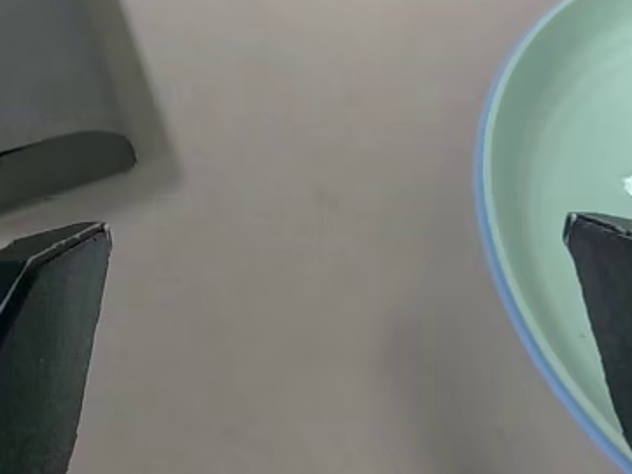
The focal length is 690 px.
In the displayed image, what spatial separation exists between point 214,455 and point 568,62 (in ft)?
0.44

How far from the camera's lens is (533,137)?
179 millimetres

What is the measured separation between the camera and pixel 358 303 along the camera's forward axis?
166 mm

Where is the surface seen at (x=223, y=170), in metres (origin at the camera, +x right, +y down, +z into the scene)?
(-0.025, -0.018, 0.180)

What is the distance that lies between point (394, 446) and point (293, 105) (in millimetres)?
93

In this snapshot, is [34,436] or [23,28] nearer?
[34,436]

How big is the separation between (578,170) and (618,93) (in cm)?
3.1

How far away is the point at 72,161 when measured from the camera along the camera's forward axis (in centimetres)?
16.5

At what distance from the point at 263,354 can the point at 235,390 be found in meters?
0.01

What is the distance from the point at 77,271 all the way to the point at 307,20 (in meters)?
0.14

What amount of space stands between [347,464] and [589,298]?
0.07 m

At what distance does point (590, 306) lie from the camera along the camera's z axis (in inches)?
3.80

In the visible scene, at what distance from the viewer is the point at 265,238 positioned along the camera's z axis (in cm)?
17.1

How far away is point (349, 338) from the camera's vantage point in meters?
0.16

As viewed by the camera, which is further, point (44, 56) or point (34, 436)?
point (44, 56)

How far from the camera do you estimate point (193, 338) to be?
0.16 m

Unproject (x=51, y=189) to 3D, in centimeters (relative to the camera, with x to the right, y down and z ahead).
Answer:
(-6.8, -1.2, 17.1)

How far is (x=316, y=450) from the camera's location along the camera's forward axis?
0.15m

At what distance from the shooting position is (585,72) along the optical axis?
19.3cm

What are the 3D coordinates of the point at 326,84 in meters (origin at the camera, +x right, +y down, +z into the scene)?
(0.003, -0.044, 0.196)

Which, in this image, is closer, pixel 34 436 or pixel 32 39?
pixel 34 436
